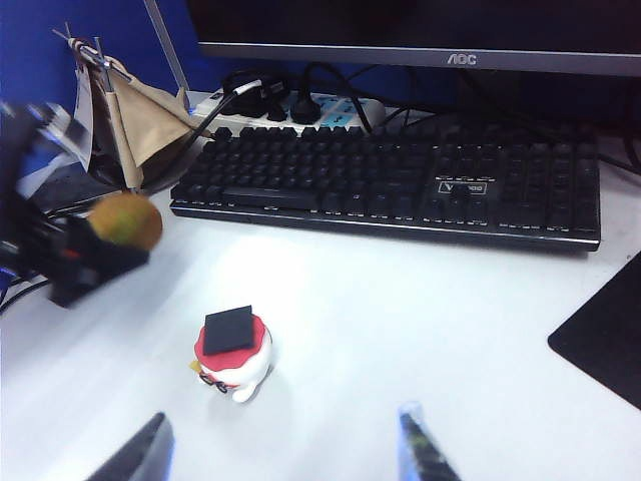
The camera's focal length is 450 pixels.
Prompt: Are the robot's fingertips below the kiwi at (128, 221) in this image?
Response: Yes.

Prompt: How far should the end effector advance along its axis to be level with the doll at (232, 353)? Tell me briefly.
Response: 166 millimetres.

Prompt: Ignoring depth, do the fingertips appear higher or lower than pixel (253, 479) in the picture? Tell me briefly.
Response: The fingertips are higher in the picture.

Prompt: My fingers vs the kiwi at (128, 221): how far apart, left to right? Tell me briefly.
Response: About 150 millimetres left, I think.

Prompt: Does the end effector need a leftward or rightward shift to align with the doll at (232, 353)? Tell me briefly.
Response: From what I can see, left.

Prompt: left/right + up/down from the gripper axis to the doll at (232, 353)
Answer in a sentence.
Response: To line the gripper up with the doll at (232, 353) in its own frame, it should move 60 millimetres left and 152 millimetres down.

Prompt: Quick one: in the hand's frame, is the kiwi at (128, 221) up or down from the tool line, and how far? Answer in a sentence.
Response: In the tool frame, the vertical correction needed to align with the kiwi at (128, 221) is 93 millimetres down.

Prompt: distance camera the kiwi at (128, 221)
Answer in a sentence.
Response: The camera is 356 millimetres from the kiwi at (128, 221).

